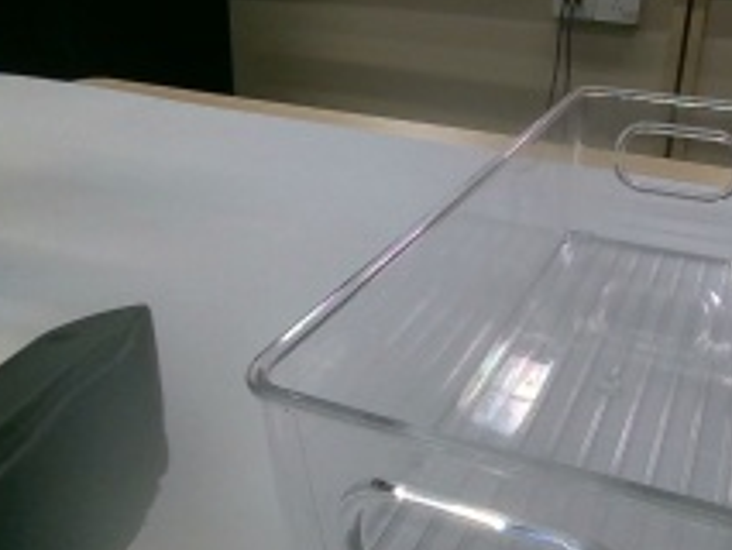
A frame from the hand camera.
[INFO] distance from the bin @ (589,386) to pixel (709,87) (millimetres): 1343
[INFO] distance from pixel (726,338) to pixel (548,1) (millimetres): 1313
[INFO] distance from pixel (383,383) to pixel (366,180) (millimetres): 261
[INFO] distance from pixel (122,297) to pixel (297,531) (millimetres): 199
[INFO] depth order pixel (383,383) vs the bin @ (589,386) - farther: bin @ (589,386)
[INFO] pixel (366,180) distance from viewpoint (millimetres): 443
